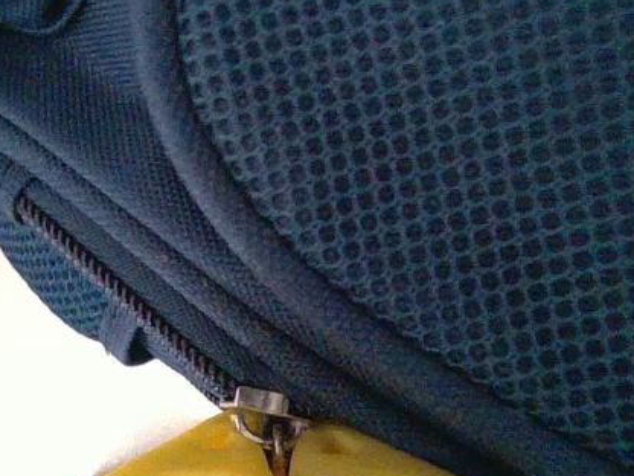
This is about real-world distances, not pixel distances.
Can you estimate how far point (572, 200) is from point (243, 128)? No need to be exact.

About 4 cm.

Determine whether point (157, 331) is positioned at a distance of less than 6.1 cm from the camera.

Nope.

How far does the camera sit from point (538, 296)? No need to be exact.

About 7 cm.

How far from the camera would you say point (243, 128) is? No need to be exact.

About 8 cm.

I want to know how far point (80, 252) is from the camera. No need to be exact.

About 10 cm.

